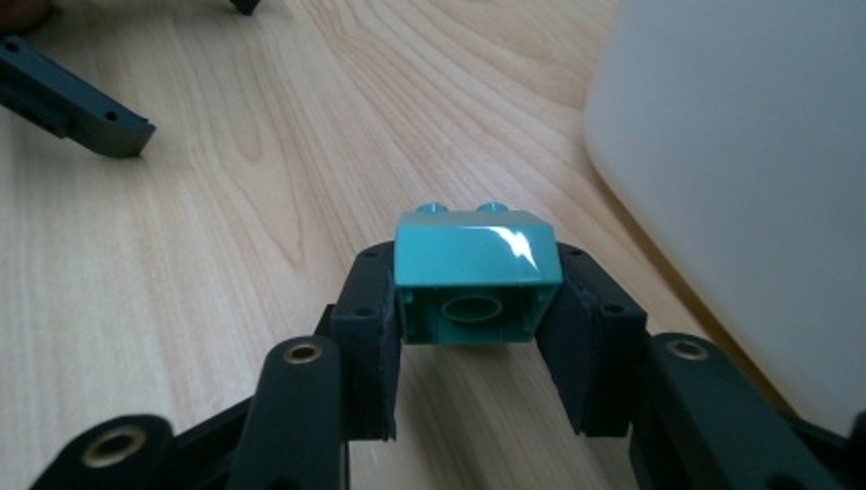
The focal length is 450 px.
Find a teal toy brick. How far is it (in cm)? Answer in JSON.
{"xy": [476, 274], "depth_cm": 8.1}
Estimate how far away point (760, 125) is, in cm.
8.6
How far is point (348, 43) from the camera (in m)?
0.194
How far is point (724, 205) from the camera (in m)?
0.100
